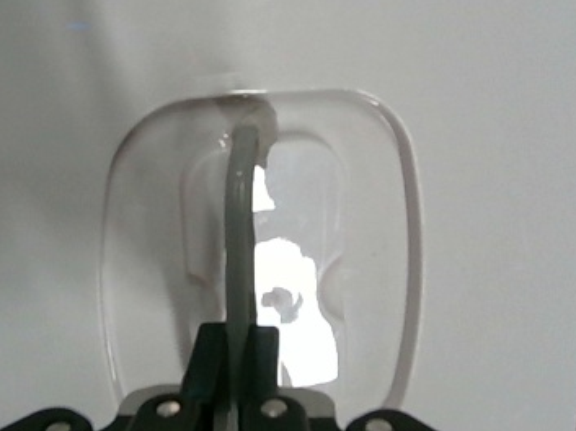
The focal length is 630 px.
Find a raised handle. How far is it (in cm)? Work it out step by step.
Location: (237, 193)
Edges: (237, 402), (242, 124)
Size in pixels = √((242 - 237)² + (402 - 124)²) = 278 px
Actual size ≈ 7.7 cm
Distance from the camera = focal length × actual size / size in pixels = 630 × 7.7 / 278 = 17.4 cm
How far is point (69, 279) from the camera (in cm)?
20.1
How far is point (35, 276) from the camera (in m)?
0.197
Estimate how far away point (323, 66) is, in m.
0.206
